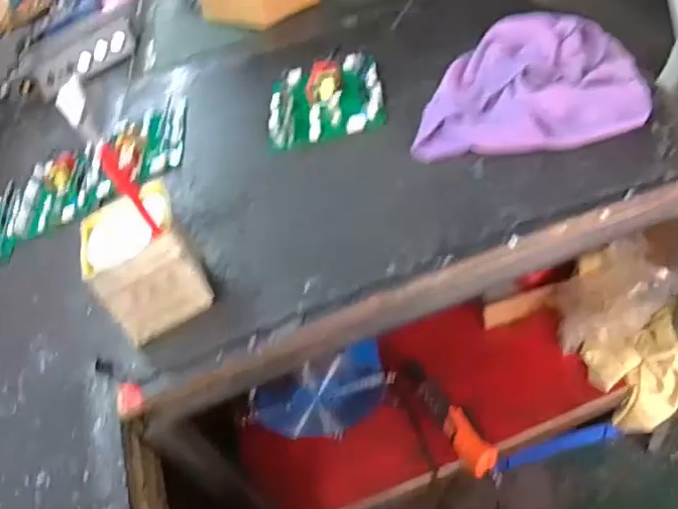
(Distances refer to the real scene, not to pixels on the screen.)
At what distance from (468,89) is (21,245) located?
28.91 inches

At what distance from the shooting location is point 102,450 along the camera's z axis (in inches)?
24.01

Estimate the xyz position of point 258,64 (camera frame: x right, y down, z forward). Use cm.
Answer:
(-15.1, -33.2, 105.4)

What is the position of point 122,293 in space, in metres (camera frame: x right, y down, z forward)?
(-0.228, 0.034, 0.622)

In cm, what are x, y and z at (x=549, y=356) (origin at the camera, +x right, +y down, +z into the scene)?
(34.9, 16.8, 98.2)

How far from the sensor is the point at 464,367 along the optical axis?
1.041m

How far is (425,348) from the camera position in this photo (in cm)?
108.9

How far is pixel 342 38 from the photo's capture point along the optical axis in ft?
3.482

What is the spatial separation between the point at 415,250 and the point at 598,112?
30.7cm

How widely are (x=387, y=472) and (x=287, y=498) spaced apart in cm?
17.4

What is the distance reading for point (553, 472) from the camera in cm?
114.0

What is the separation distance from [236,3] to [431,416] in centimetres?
95.6

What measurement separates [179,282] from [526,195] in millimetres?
381

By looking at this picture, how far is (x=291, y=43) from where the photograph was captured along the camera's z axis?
43.23 inches

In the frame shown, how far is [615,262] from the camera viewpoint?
0.873 m

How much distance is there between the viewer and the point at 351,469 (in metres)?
0.929

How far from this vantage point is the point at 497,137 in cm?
71.5
